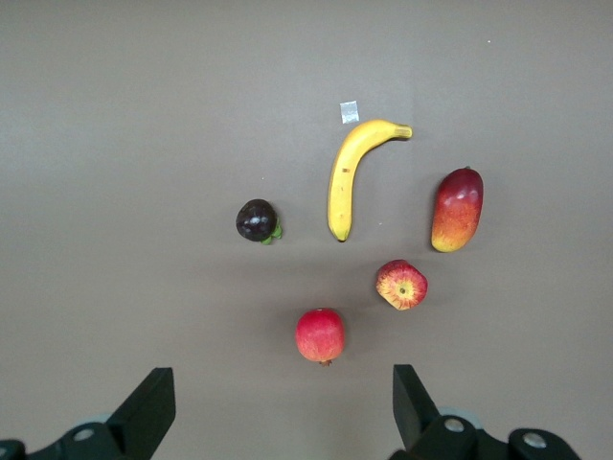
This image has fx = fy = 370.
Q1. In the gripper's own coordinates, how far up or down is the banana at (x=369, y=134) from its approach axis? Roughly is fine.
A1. You'd move 17cm up.

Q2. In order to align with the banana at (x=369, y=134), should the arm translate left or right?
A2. I'd say right.

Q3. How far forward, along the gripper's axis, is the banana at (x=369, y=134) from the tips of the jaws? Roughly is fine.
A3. Approx. 37cm.

